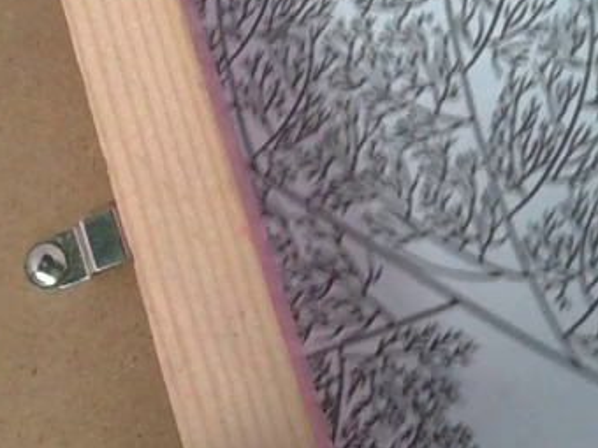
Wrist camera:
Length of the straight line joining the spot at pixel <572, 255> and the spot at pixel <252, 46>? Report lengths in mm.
55mm.
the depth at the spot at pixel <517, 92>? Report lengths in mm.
111mm.
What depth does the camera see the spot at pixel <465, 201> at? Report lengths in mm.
109mm.
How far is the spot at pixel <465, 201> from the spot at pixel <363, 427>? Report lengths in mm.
35mm.
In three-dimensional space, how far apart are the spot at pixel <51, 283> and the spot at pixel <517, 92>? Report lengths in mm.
72mm.
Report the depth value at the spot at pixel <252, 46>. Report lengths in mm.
116mm.
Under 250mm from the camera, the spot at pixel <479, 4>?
Yes.
